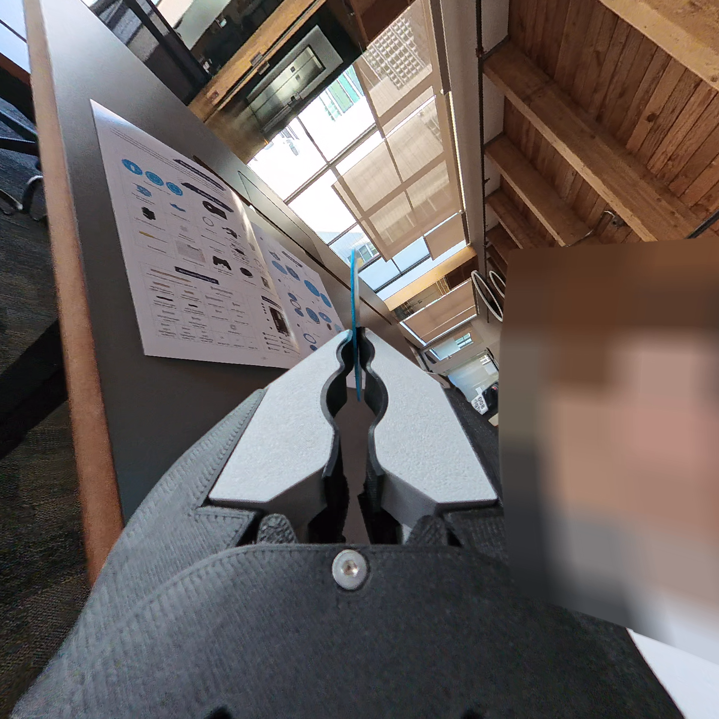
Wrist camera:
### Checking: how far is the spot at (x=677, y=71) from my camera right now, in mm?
1973 millimeters.

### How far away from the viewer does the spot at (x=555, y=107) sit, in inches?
115.2 inches.

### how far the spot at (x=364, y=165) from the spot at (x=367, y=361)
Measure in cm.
465.1 centimeters.

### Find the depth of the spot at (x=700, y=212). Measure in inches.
92.9 inches.

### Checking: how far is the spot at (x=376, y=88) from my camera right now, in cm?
326.6 centimeters.

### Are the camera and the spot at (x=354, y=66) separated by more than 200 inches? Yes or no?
No.

